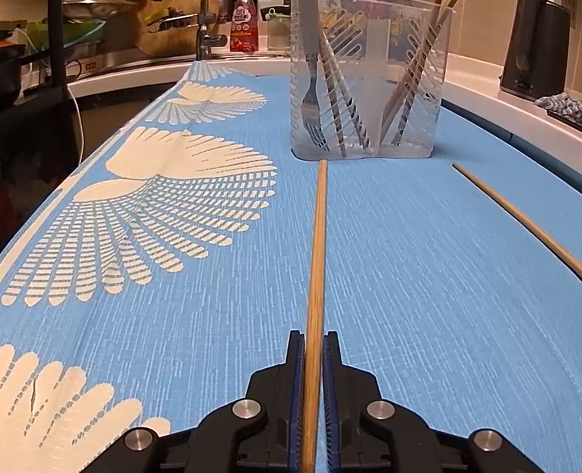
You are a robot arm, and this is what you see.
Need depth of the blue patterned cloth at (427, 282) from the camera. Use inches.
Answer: It's about 6 inches away.
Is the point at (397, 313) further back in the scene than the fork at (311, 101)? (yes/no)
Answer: No
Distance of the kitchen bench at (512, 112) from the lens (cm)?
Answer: 40 centimeters, roughly.
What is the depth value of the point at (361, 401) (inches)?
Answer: The camera is 3 inches from the point at (361, 401).
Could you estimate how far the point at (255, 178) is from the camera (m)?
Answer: Roughly 0.26 meters from the viewpoint.
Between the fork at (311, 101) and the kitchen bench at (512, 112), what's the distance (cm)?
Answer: The distance is about 32 centimeters.
